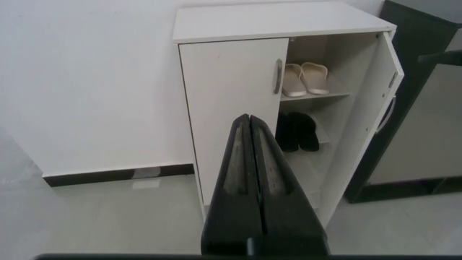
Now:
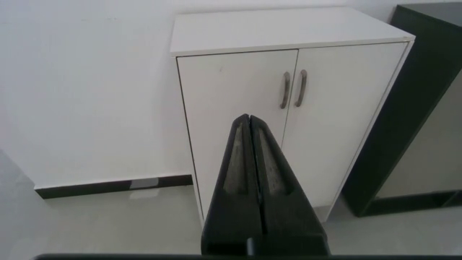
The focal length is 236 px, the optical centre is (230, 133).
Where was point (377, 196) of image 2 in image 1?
[369, 181]
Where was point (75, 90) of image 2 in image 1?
[83, 80]
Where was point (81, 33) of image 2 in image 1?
[89, 26]
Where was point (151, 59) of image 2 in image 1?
[154, 51]
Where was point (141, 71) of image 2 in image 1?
[145, 62]
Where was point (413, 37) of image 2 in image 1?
[395, 26]
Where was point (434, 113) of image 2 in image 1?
[418, 99]
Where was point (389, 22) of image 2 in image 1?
[377, 14]
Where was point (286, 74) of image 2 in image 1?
[279, 61]
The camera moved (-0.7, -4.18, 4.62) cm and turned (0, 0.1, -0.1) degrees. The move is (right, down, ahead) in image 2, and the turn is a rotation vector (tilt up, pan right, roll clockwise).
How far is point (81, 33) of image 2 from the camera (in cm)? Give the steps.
Same point in image 1: (89, 26)
Lens distortion: small
Without the rotation = (89, 26) rotated by (0, -0.1, 0.1) degrees = (89, 26)
Disparity in x = 89 − 81 = 8 px, too small to triangulate
Depth ≈ 61.7 cm
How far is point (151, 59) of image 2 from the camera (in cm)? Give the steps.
Same point in image 1: (154, 51)
Lens distortion: small
Without the rotation = (154, 51) rotated by (0, -0.1, 0.1) degrees = (154, 51)
Disparity in y = 51 − 59 = -8 px, too small to triangulate
Depth ≈ 68.8 cm
